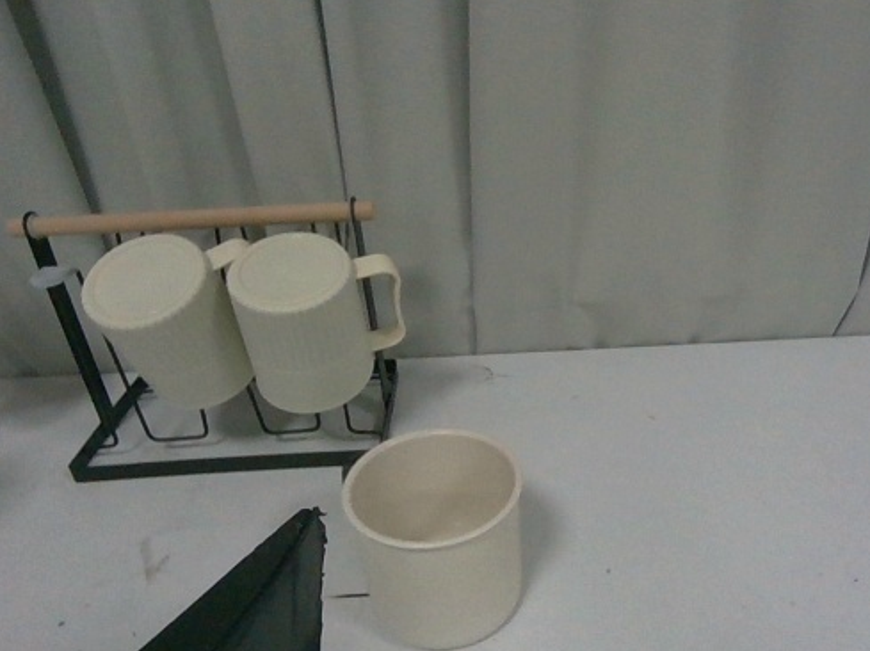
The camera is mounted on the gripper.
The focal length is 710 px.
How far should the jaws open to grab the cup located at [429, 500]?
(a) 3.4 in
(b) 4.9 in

a

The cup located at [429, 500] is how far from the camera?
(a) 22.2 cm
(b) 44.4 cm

b

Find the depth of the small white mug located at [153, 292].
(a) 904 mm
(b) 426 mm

b

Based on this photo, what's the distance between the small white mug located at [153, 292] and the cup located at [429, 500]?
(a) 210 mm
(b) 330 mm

a

